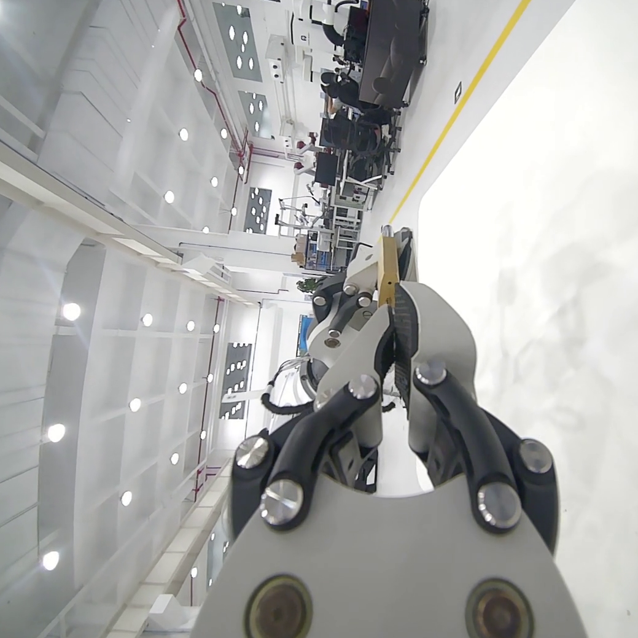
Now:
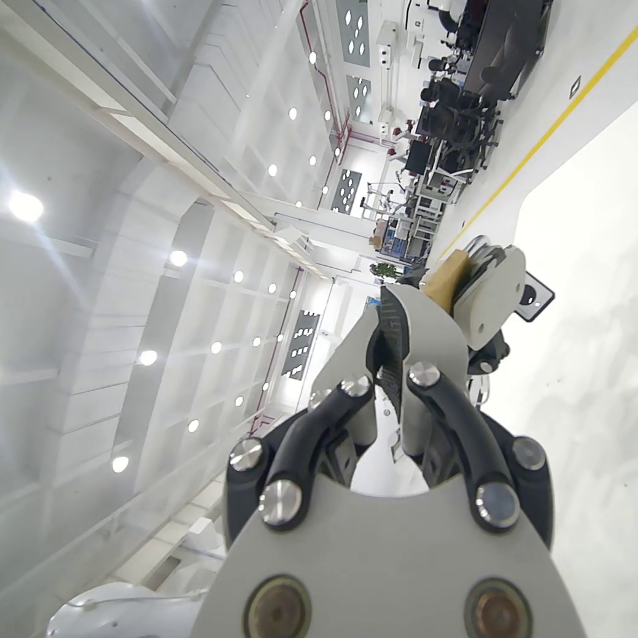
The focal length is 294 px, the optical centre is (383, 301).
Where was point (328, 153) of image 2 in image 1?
[230, 173]
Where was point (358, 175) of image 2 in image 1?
[268, 192]
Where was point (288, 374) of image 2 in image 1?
[227, 415]
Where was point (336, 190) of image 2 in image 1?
[247, 210]
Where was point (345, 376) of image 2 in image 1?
moved
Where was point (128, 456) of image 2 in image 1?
[58, 549]
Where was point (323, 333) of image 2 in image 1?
[258, 362]
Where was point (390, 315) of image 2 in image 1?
moved
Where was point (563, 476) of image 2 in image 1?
hidden
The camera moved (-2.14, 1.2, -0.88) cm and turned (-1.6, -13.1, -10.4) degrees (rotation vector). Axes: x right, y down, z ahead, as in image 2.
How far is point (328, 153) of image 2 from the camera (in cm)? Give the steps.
In image 1: (230, 173)
Lens distortion: small
With the camera's turn undone = (230, 173) rotated by (1.6, 13.1, 10.4) degrees = (330, 155)
Disparity in x = 330 - 328 = 2 px, too small to triangulate
Depth ~ 755.6 cm
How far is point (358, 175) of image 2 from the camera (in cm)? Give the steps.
In image 1: (268, 192)
Lens distortion: small
With the camera's turn undone = (268, 192) rotated by (1.6, 13.1, 10.4) degrees = (360, 176)
Disparity in x = 360 - 358 = 2 px, too small to triangulate
Depth ~ 741.1 cm
